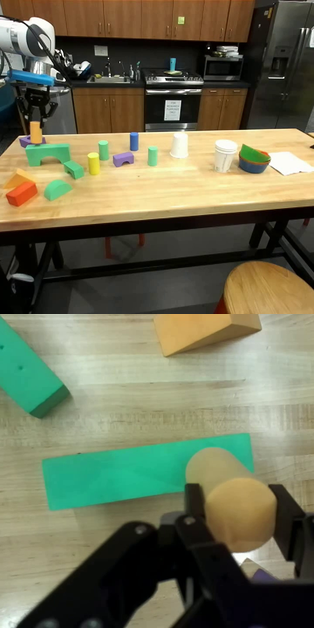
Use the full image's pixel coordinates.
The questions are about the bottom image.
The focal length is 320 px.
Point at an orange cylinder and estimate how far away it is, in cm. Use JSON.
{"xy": [241, 522], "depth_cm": 14.7}
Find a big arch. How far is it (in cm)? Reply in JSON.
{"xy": [117, 473], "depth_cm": 22.5}
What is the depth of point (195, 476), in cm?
18.5
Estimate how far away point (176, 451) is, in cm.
23.1
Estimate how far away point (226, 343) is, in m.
0.31
